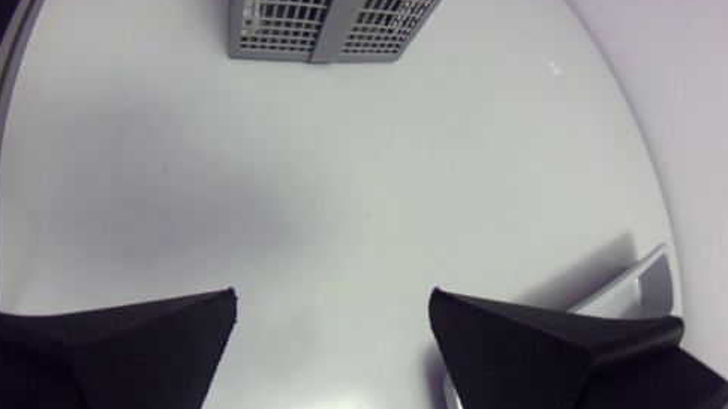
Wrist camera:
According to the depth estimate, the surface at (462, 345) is 82 millimeters from the camera.
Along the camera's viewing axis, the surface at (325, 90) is 249 millimeters out.
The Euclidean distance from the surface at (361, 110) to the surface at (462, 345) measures 206 millimeters.
